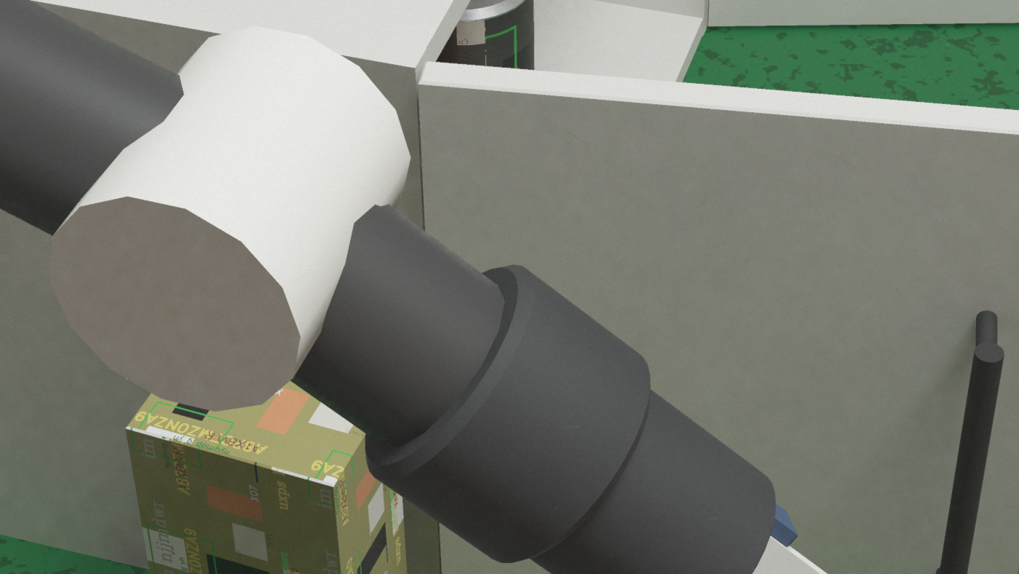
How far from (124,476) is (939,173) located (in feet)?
1.372

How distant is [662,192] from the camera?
88.1 cm

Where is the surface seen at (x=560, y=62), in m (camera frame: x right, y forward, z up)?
(0.030, 1.395, 0.132)

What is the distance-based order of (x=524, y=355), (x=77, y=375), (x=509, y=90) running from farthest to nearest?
(x=77, y=375), (x=509, y=90), (x=524, y=355)

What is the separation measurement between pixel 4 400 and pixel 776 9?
574 millimetres

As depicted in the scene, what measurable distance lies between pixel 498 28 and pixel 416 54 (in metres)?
0.381

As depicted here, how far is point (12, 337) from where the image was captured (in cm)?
103.9

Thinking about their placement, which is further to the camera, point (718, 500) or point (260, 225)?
point (718, 500)

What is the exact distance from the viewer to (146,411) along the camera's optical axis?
950 mm

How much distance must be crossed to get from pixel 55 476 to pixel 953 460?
0.414 metres

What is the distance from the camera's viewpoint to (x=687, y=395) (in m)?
0.948

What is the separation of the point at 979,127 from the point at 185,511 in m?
0.355

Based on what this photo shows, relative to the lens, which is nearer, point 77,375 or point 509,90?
point 509,90

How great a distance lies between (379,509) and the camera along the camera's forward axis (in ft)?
3.210

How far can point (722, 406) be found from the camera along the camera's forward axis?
94.9cm

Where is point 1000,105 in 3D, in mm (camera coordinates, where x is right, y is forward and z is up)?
(286, 1380, 106)

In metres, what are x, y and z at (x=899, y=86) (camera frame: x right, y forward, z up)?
(0.230, 1.395, 0.118)

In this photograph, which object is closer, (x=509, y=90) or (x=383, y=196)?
(x=383, y=196)

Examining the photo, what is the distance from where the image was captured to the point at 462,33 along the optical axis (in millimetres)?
1250

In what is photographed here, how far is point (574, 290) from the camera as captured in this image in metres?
0.920

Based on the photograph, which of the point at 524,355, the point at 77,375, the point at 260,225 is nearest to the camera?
the point at 260,225

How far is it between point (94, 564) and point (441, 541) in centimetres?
19.2

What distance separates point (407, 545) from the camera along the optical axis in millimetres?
1049
